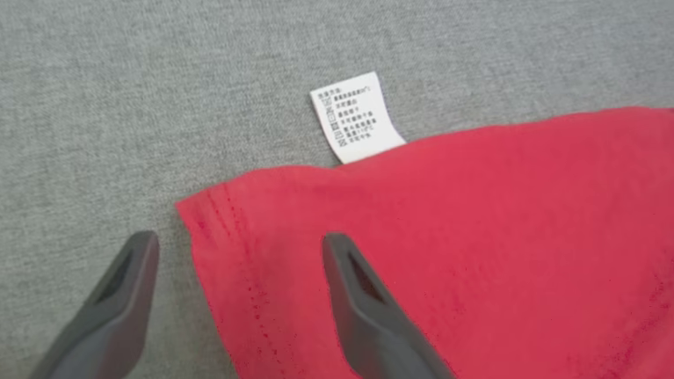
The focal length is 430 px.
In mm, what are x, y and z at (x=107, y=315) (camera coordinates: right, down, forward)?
(-41, 23, 71)

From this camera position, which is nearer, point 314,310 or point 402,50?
point 314,310

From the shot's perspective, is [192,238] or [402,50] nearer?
[192,238]

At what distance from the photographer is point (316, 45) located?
0.162 meters

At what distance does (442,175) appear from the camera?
0.545 ft

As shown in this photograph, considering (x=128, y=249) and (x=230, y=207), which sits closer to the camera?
(x=128, y=249)

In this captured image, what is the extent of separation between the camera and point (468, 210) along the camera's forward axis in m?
0.166

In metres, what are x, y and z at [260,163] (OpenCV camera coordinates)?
(-0.025, -0.009, 0.143)

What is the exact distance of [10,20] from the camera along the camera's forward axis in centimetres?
13.2

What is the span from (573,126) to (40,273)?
0.200 metres

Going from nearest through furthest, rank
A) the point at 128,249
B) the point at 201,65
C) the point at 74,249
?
the point at 128,249, the point at 74,249, the point at 201,65

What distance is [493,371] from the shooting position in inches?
6.01

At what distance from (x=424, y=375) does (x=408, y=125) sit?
0.109 m

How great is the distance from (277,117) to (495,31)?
0.098 metres

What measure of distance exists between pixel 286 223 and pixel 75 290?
0.069 metres

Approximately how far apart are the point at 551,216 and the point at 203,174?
0.129 meters

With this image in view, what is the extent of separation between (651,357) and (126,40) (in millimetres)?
222

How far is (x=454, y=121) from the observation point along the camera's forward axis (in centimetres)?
17.0

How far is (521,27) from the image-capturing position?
192mm

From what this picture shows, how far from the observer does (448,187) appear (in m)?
0.166

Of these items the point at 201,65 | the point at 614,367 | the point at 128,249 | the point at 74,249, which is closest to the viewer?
the point at 128,249

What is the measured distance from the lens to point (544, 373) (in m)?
0.159

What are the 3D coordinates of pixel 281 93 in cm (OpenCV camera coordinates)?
(-1.9, -3.3, 15.2)
